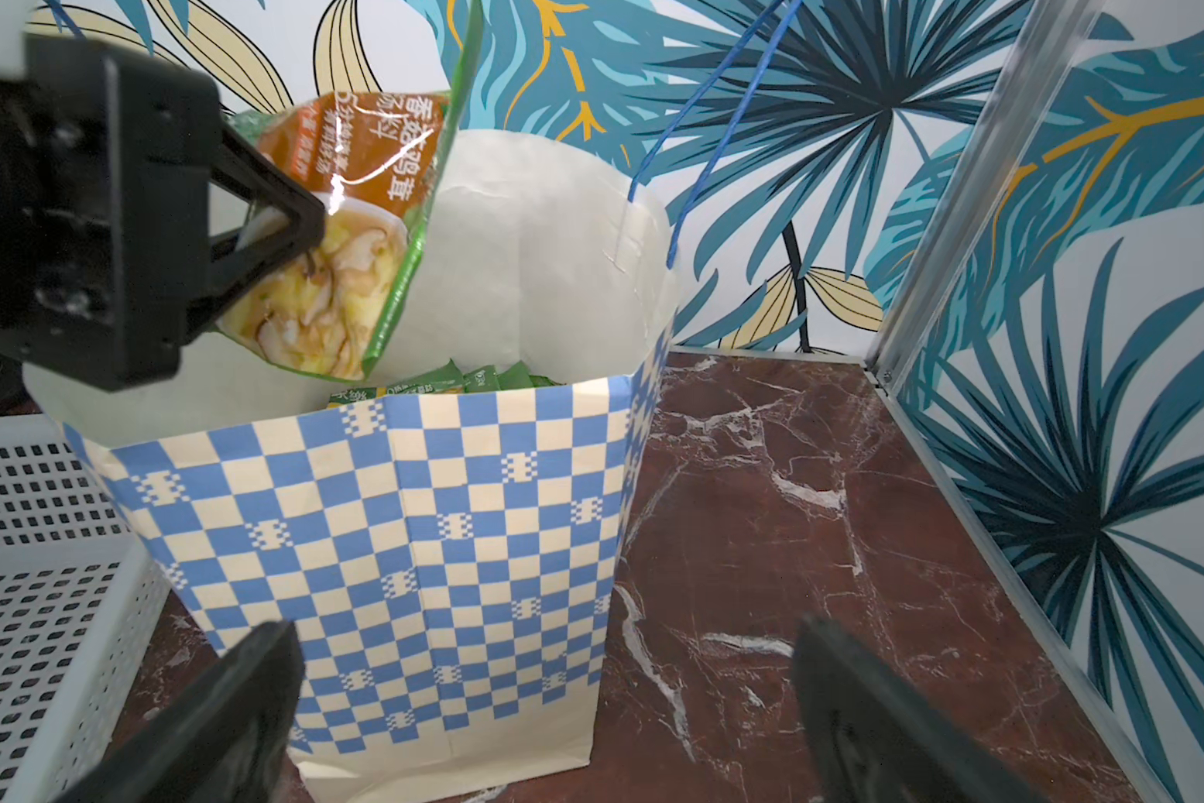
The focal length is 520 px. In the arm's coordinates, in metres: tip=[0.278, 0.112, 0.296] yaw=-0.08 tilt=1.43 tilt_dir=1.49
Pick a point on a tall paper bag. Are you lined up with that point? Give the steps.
Tall paper bag: pixel (458, 534)
Where the gripper would land, going straight down: below the image
Error right in the image ≈ -0.031 m
Error up in the image ≈ 0.069 m
Image right, in the arm's axes = (cos(yaw), sin(yaw)) = (cos(-0.08), sin(-0.08)) = (0.997, -0.080)
Image up, in the arm's axes = (-sin(yaw), cos(yaw)) = (0.080, 0.997)
Move = error right · image right + error up · image up = -0.031 · (0.997, -0.080) + 0.069 · (0.080, 0.997) = (-0.025, 0.071) m
Goal = tip + move = (0.278, 0.112) + (-0.025, 0.071) = (0.253, 0.183) m
Length of the move = √((-0.025)² + 0.071²) = 0.075 m
Lined up (within 0.02 m)? 0.075 ≥ 0.02, so no
